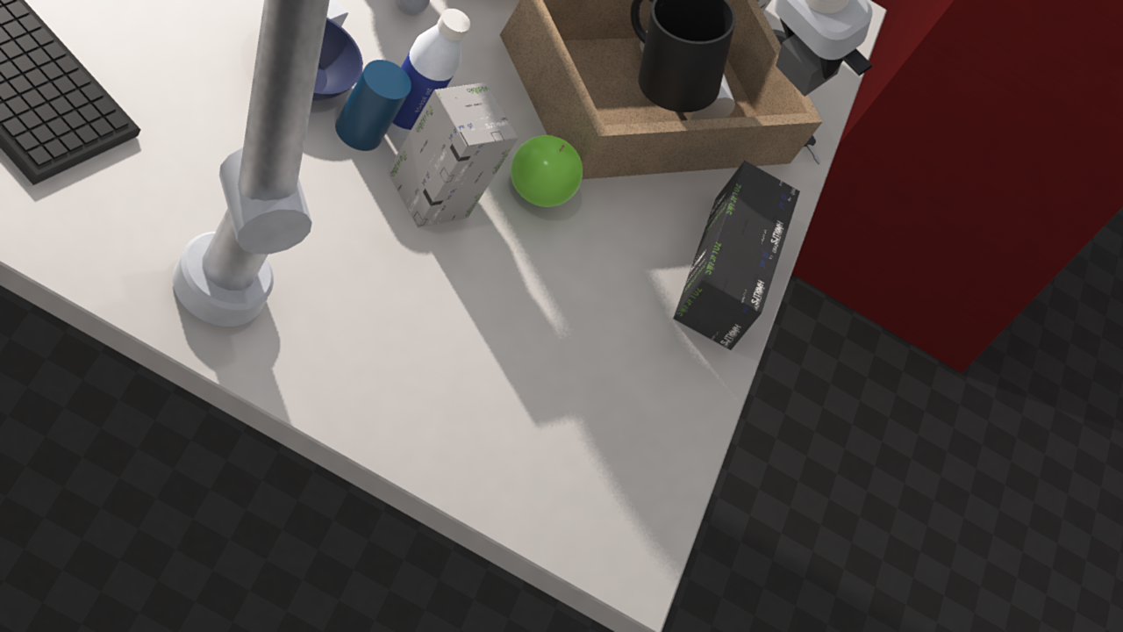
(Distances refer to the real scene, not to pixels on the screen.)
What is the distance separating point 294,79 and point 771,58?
0.847 meters

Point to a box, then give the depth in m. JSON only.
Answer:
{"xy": [737, 255], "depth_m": 2.379}

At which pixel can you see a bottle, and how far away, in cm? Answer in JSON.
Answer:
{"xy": [431, 67], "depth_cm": 229.3}

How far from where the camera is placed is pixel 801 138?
2564 mm

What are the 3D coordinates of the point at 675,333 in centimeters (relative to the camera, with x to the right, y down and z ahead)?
(11.8, 1.8, 237.6)

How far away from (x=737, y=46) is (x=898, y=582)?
1246 millimetres

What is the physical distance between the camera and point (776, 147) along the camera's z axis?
255.9 centimetres

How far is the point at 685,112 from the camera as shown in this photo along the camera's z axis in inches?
99.75

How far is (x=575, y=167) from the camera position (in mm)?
2364

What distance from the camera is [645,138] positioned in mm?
2428

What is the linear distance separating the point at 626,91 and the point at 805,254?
136.2cm

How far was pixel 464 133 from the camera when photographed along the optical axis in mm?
2225

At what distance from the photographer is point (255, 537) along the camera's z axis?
3.159 meters

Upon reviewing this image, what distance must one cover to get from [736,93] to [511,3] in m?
0.280

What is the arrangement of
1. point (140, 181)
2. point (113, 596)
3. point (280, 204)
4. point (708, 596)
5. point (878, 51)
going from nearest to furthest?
point (280, 204) → point (140, 181) → point (113, 596) → point (708, 596) → point (878, 51)

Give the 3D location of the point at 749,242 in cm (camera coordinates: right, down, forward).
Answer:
(19.5, -7.6, 239.8)

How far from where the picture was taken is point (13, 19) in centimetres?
223.0

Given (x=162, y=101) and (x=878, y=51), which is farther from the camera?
(x=878, y=51)

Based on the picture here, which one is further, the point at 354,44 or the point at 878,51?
the point at 878,51
